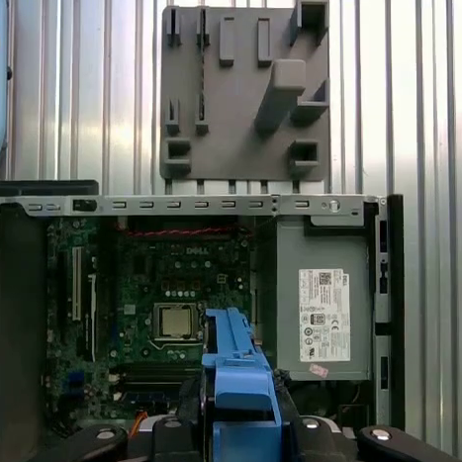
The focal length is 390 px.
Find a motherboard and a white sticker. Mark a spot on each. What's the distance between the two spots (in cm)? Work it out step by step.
Motherboard: pixel (133, 292), depth ≈ 46.9 cm
White sticker: pixel (323, 287), depth ≈ 33.1 cm
Difference in the image plane ≈ 18.9 cm
Depth difference = 46.9 - 33.1 = 13.8 cm
Total distance = √(difference in the image plane² + depth difference²) = √(18.9² + 13.8²) = 23.4 cm
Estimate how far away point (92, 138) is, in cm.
48.6
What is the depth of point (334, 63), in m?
0.493
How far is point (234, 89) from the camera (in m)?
0.482
